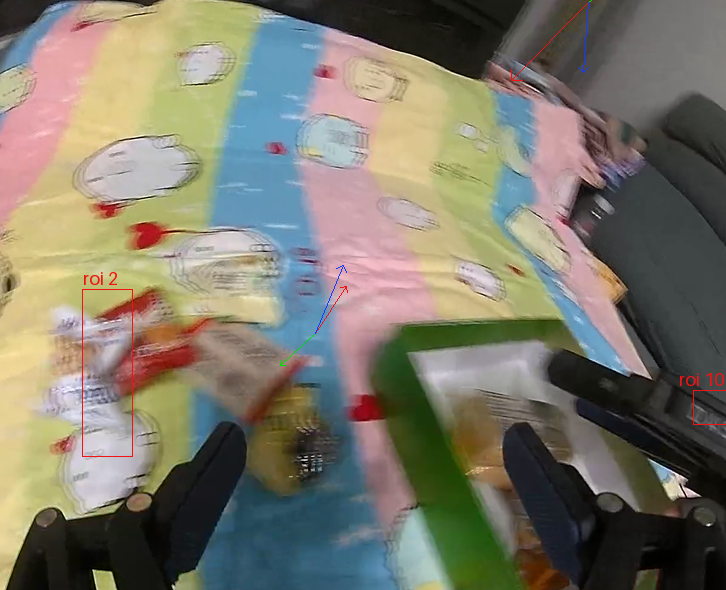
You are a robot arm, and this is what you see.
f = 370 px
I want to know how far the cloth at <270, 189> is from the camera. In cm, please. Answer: About 43.8 cm
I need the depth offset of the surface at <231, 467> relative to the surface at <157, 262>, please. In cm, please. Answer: About -20.1 cm
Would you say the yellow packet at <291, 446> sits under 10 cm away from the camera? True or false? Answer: False
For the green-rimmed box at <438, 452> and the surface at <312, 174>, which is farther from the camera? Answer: The surface at <312, 174>
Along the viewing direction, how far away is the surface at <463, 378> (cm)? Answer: About 32.0 cm
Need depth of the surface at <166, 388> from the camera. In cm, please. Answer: About 22.3 cm
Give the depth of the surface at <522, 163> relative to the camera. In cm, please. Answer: About 64.5 cm
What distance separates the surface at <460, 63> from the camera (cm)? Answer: About 132.7 cm
